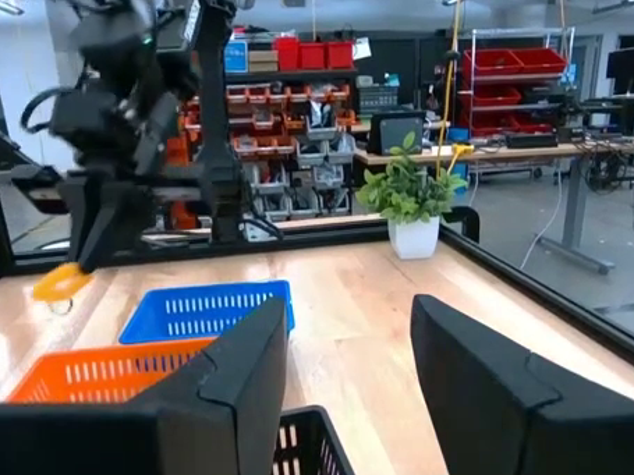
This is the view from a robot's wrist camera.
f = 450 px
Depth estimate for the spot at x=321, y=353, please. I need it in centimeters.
45.7
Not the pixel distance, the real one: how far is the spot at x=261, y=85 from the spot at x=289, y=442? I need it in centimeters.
219.7
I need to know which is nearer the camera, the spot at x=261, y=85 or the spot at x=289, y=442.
spot at x=289, y=442
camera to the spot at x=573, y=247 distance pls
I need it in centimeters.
298.3
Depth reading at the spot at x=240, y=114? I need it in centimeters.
232.5
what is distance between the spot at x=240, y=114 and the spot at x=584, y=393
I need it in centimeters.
240.0
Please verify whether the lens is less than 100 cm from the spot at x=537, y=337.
yes
